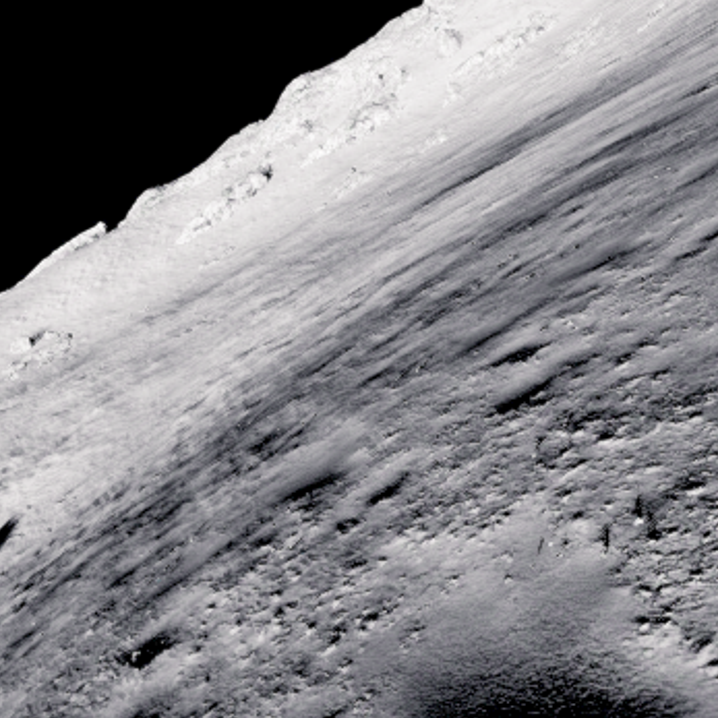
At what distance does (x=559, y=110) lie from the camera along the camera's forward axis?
3582 centimetres

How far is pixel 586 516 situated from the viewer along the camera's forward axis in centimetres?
370

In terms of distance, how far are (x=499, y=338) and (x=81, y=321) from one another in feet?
212

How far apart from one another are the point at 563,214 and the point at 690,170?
8.73 ft

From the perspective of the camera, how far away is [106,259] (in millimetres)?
74553

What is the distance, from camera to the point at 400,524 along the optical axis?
491cm

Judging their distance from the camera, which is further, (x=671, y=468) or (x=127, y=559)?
(x=127, y=559)

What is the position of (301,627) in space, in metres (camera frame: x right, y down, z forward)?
(-0.37, 1.71, 4.55)

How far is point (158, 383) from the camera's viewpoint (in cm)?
3570

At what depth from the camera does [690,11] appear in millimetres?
38491

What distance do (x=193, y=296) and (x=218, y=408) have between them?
1443 inches

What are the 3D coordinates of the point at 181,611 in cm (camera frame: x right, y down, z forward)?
(-152, 212, 601)

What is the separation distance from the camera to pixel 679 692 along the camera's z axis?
2.53 m

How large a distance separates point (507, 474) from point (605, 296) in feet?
9.36

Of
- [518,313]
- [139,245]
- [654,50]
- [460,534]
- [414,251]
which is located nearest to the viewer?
[460,534]

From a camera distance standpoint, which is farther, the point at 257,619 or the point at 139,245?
the point at 139,245

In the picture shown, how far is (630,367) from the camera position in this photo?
16.3ft

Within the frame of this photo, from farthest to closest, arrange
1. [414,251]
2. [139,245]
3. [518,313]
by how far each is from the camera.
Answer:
[139,245] → [414,251] → [518,313]

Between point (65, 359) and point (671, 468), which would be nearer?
point (671, 468)

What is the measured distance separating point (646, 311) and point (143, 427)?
2706 centimetres

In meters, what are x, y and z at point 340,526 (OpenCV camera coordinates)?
(-0.15, 1.30, 5.51)

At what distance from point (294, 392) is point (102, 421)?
1040 inches

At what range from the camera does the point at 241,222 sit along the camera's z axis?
6704 centimetres
